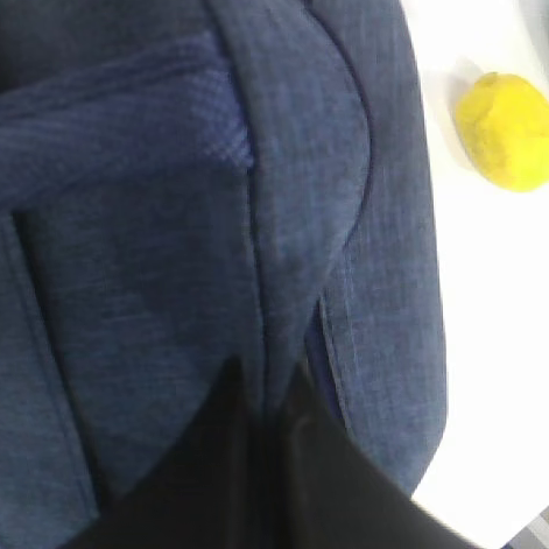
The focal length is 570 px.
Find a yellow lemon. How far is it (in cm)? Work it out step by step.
Pixel: (505, 120)
Opposite edges: (479, 80), (541, 184)
Span in the image = √((541 − 479)² + (184 − 80)²) = 121 px
Actual span ≈ 6.5 cm
Depth = focal length × actual span / span in the image = 570 × 6.5 / 121 = 30.6 cm
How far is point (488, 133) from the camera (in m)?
0.299
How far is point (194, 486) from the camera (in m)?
0.074
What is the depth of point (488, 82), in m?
0.303
